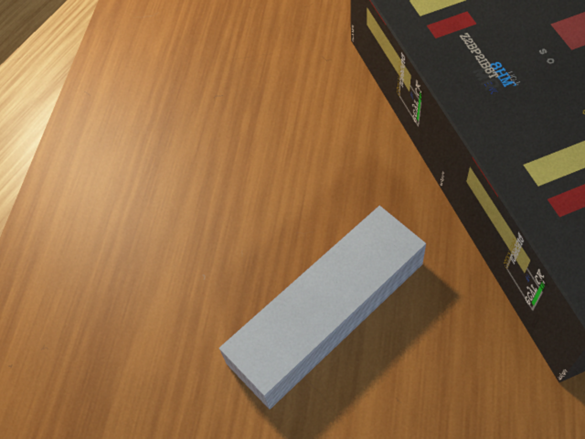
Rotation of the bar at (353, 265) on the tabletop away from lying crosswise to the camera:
43°
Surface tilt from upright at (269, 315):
90°
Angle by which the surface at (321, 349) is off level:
90°
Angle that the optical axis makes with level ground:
59°
